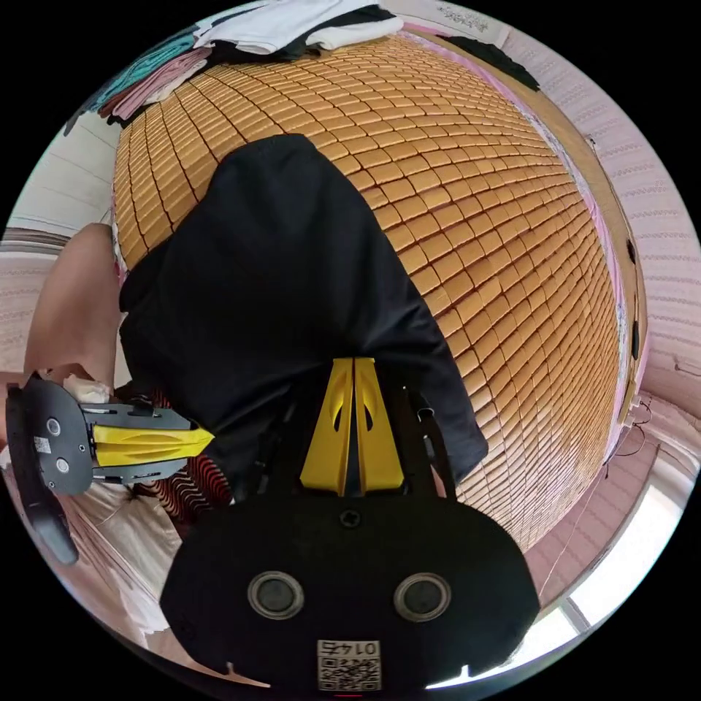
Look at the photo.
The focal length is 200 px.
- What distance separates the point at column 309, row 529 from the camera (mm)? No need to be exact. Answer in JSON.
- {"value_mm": 41}
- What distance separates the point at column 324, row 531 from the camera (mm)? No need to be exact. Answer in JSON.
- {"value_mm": 41}
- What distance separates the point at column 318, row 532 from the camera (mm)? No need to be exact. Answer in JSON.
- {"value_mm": 40}
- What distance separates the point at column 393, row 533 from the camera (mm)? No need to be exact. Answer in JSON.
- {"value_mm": 40}
